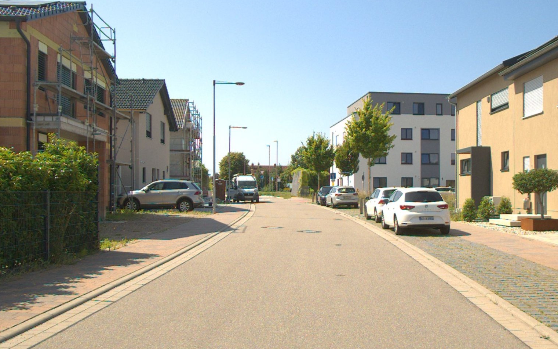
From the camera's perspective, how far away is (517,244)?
49.0 ft

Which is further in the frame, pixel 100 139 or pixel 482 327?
pixel 100 139

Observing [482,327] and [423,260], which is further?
[423,260]

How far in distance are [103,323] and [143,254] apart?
5.98m

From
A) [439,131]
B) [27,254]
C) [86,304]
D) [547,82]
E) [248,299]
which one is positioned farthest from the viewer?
[439,131]

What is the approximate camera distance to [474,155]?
27.7m

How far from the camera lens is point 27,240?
10.1 meters

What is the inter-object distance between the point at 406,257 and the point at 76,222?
6955 millimetres

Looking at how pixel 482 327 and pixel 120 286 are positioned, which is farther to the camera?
pixel 120 286

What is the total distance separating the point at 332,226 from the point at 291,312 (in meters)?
15.7

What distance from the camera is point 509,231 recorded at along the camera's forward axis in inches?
722

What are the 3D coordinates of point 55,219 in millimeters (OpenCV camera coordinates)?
(-4086, 788, 11077)

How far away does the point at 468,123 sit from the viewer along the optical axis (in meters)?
31.0

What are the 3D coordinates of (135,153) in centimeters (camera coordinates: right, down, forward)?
(-792, -114, 3340)

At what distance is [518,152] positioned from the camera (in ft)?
79.4

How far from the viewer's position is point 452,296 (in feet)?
27.8

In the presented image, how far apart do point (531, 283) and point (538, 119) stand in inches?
586

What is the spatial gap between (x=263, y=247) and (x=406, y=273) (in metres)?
4.86

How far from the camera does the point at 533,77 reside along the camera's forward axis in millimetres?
22785

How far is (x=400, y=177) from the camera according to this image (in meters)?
71.1

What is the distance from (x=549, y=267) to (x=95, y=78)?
19998 millimetres

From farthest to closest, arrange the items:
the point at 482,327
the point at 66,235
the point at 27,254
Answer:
the point at 66,235, the point at 27,254, the point at 482,327

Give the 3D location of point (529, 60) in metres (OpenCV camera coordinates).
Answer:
(9.50, -4.10, 22.01)
